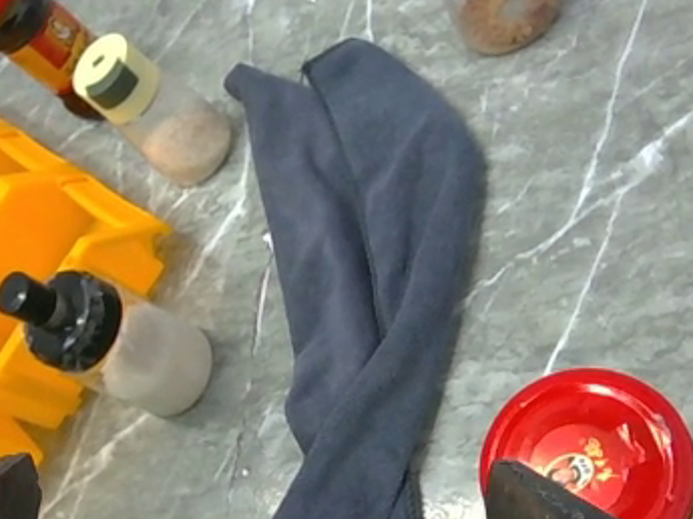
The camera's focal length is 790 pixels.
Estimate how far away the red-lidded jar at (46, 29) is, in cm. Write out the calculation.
Actual size ≈ 5.6 cm
Endpoints: (16, 63), (66, 8)
Size in pixels = sqrt((66 - 16)^2 + (63 - 8)^2) = 74 px
Depth = focal length * actual size / size in pixels = 790 * 5.6 / 74 = 59.8 cm
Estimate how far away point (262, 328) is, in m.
0.509
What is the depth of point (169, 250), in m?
0.576
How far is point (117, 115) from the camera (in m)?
0.517
